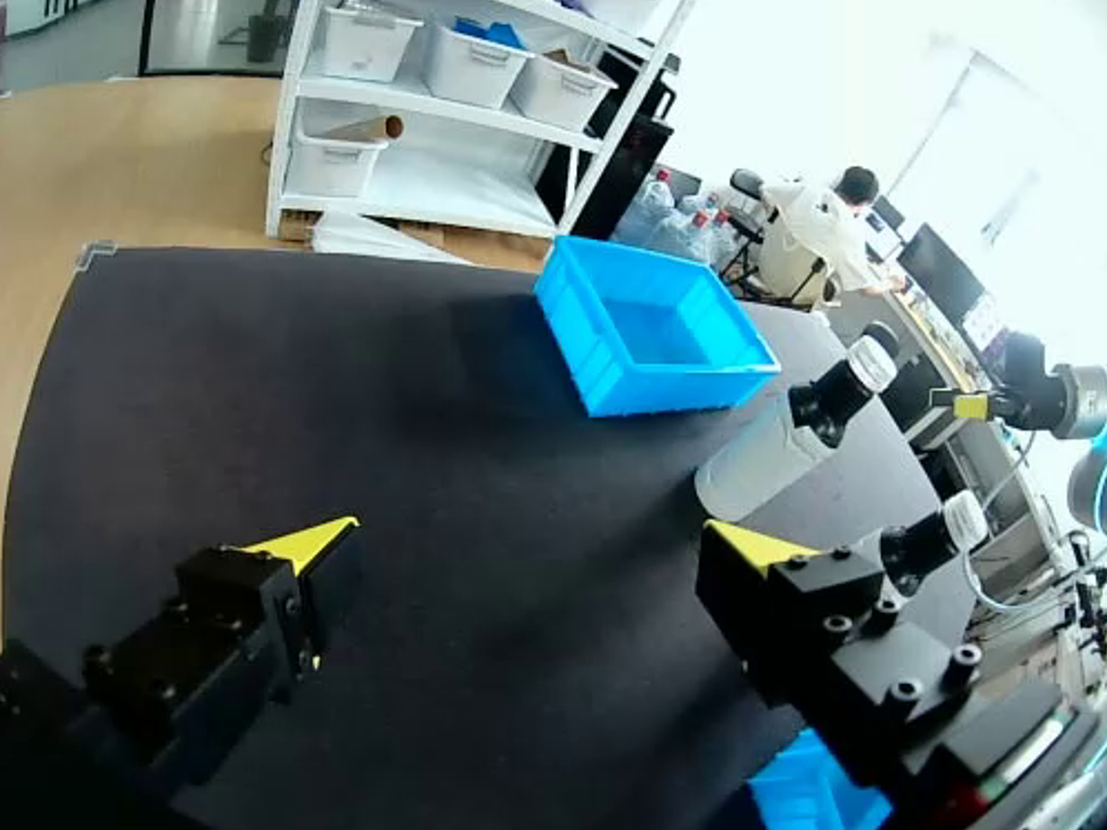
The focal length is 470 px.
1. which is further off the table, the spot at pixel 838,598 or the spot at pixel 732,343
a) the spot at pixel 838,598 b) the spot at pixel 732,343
a
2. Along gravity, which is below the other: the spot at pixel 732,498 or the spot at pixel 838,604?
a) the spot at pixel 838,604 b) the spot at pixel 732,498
b
